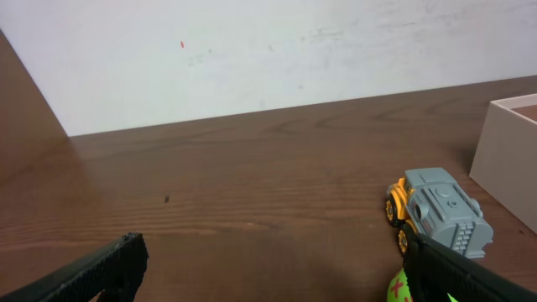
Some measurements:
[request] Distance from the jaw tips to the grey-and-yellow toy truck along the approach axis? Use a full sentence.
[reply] Along the tool axis, the grey-and-yellow toy truck sits beyond the tool tip by 11 centimeters.
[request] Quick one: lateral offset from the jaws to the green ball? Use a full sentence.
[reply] The TCP must translate sideways to align with the green ball, by 10 centimeters to the right.
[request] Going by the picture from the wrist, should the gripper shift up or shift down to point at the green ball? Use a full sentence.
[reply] As shown by the wrist cam, the gripper reaches the green ball in aim by moving down.
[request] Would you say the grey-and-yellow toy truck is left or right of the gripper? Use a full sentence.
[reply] In this image, the grey-and-yellow toy truck sits on the gripper's right.
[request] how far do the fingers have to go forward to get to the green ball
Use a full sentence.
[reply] The fingertips would come level with the green ball after a forward move of 7 centimeters.
